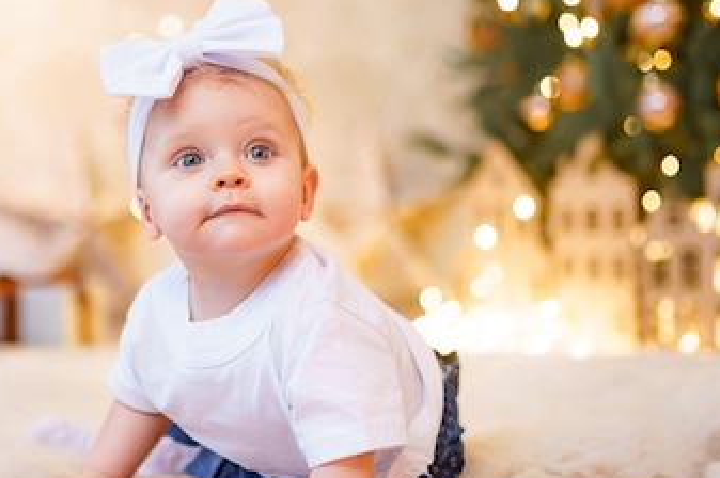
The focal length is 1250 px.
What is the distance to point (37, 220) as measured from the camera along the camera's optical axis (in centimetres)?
314

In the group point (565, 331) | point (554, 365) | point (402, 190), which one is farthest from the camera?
point (402, 190)

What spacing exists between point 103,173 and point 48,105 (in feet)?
0.76

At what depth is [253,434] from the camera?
3.59ft

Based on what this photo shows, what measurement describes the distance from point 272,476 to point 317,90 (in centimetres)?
228

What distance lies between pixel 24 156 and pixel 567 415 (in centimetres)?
204

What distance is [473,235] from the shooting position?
2.81m

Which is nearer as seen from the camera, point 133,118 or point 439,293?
point 133,118

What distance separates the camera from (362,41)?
11.2 feet

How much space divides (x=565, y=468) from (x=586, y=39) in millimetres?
1612

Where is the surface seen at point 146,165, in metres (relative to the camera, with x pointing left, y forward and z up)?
(0.19, 1.08, 0.06)

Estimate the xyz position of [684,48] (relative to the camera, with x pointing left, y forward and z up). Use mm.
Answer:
(-644, 2555, 381)

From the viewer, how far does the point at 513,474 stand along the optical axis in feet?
4.04

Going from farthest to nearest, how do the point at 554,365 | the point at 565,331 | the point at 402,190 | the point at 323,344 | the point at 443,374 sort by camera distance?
the point at 402,190, the point at 565,331, the point at 554,365, the point at 443,374, the point at 323,344

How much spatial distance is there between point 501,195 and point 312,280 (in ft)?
5.84

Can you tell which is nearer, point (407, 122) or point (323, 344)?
point (323, 344)

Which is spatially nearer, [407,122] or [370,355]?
[370,355]

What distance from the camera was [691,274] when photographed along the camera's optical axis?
2592 millimetres

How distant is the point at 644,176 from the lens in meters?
2.66

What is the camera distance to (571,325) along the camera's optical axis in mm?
2699

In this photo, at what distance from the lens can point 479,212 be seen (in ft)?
9.23

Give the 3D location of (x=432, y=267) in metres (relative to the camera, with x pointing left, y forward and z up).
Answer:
(-0.19, 3.34, -0.08)

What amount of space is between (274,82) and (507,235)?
5.68 ft
